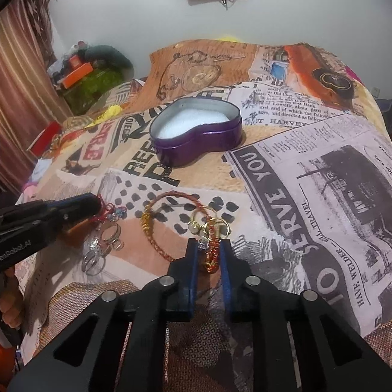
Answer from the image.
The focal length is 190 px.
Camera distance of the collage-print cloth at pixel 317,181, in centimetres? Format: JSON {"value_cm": 13.6}
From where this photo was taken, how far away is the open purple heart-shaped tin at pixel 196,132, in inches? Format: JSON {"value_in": 6.7}
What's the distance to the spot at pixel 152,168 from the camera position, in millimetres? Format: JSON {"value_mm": 195}
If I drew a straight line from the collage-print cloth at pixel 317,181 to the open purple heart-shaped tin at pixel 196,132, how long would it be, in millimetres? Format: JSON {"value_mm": 119}
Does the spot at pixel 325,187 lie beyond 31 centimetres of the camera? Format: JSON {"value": false}
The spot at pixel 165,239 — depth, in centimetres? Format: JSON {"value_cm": 13.4}
